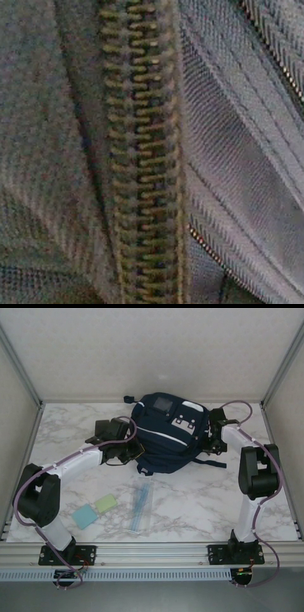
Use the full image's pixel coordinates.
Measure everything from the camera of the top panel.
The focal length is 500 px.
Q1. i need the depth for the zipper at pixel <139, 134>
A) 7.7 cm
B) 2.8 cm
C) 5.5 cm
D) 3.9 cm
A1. C) 5.5 cm

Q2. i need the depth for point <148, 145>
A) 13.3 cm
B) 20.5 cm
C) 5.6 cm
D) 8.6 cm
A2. C) 5.6 cm

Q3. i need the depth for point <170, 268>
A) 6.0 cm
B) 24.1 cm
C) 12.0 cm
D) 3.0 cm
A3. A) 6.0 cm

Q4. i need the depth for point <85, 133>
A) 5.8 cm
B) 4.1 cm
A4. A) 5.8 cm

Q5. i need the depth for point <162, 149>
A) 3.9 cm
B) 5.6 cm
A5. B) 5.6 cm

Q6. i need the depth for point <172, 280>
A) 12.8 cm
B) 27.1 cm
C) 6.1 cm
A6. C) 6.1 cm

